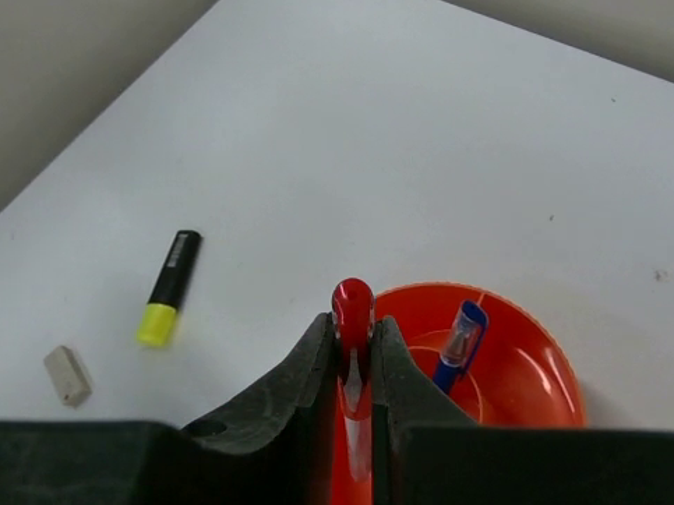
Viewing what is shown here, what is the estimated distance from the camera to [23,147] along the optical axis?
65.7 cm

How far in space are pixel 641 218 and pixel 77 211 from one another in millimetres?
524

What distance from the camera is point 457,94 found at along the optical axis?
471mm

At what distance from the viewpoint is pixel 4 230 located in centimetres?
61.0

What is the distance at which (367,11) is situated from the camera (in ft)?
1.845

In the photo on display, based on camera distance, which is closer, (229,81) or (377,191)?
(377,191)

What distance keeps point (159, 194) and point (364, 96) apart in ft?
0.723

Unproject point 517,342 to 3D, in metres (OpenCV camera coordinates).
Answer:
(0.100, 0.050, 0.297)

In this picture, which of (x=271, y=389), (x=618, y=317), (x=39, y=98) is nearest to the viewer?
(x=271, y=389)

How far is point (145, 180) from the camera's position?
0.565 metres

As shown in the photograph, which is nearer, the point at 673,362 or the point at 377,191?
the point at 673,362

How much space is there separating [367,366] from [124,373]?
40.8 cm

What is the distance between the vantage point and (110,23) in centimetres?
65.1

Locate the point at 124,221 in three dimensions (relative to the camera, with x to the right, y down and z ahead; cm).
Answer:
(-20.6, -3.0, 54.8)

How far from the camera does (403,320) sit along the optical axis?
310mm

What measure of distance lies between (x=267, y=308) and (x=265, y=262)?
42mm

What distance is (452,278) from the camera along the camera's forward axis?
1.289ft

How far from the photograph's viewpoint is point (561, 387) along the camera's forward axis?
0.266 m

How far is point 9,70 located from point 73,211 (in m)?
0.174

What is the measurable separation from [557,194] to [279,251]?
8.84 inches

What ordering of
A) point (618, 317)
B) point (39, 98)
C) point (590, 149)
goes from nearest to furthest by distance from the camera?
1. point (618, 317)
2. point (590, 149)
3. point (39, 98)

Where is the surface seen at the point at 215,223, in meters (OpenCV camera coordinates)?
(-0.108, -0.026, 0.502)

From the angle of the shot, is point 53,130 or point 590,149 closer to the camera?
point 590,149
